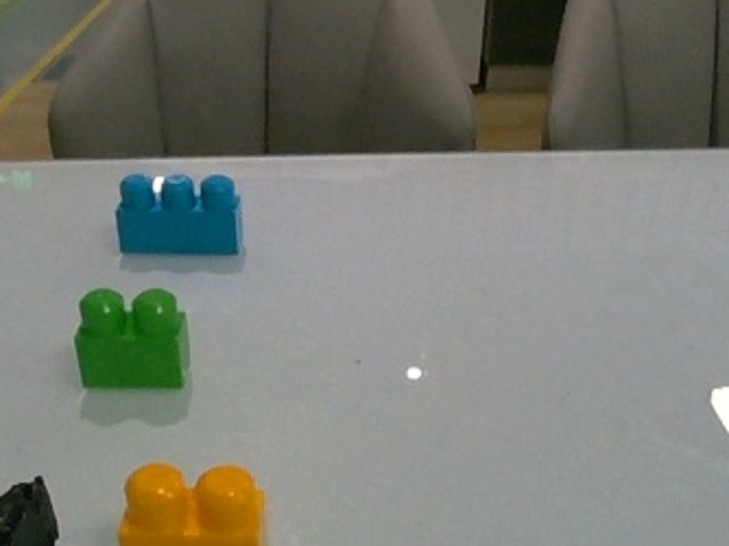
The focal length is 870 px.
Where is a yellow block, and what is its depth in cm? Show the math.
Position in the image: (190, 529)
Edges: (121, 529), (265, 529)
Span in the image = 265 - 121 = 144 px
Actual span: about 6.4 cm
Depth = focal length * actual span / span in the image = 870 * 6.4 / 144 = 38.7 cm
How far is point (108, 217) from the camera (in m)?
0.766
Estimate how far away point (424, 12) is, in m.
1.001
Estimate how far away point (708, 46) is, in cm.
102.1
